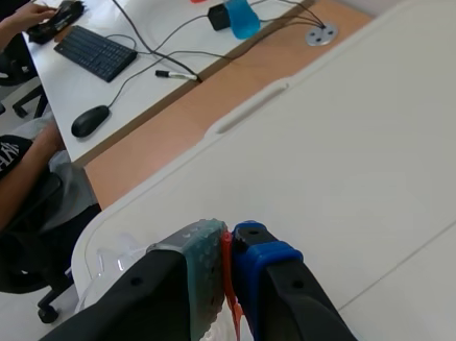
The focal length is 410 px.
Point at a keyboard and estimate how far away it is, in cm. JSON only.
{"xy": [101, 56], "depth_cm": 113.1}
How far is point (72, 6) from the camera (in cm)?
138.5
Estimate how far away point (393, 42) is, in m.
0.462
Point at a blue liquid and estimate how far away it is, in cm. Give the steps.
Position in the image: (245, 23)
Endpoints: (230, 22), (253, 11)
Apparent size = sqrt((253 - 230)^2 + (22 - 11)^2) = 25 px
True size ≈ 5.8 cm
Depth = focal length * true size / apparent size = 410 * 5.8 / 25 = 95.1 cm
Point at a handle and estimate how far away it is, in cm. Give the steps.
Position in the image: (257, 101)
Endpoints: (205, 137), (288, 80)
Apparent size = sqrt((288 - 205)^2 + (137 - 80)^2) = 101 px
True size ≈ 12.3 cm
Depth = focal length * true size / apparent size = 410 * 12.3 / 101 = 49.9 cm
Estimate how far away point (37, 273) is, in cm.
130.8
